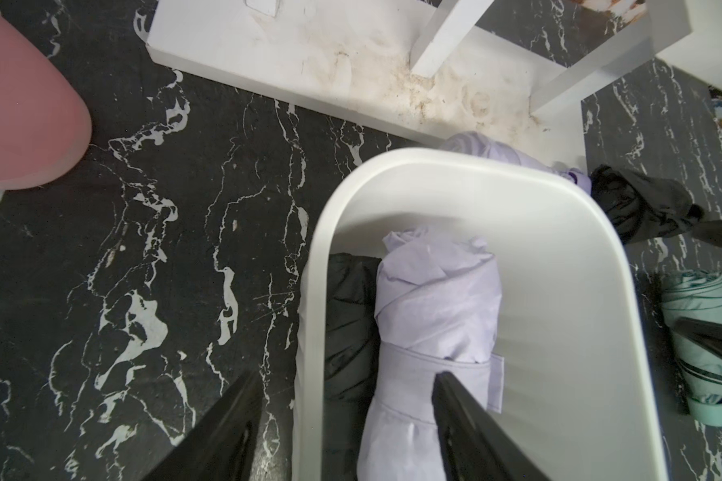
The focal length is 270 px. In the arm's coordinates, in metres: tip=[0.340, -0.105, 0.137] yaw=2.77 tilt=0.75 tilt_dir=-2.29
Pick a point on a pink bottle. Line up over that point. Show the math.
Pink bottle: pixel (30, 120)
Where the gripper would land: (301, 338)
Gap right in the image: about -0.156 m
Gap up in the image: about 0.117 m
Image right, in the arm's axes = (cos(yaw), sin(yaw)) = (cos(2.77), sin(2.77)) = (-0.932, 0.363)
Image up, in the arm's axes = (-sin(yaw), cos(yaw)) = (-0.363, -0.932)
Move = gap right * image right + gap up * image up = -0.156 * (-0.932, 0.363) + 0.117 * (-0.363, -0.932) = (0.103, -0.166) m
Goal = tip + move = (0.340, -0.105) + (0.103, -0.166) = (0.443, -0.271) m
Length of the move = sqrt(0.103^2 + (-0.166)^2) = 0.195 m
Already lined up (within 0.02 m)? 0.195 >= 0.02, so no
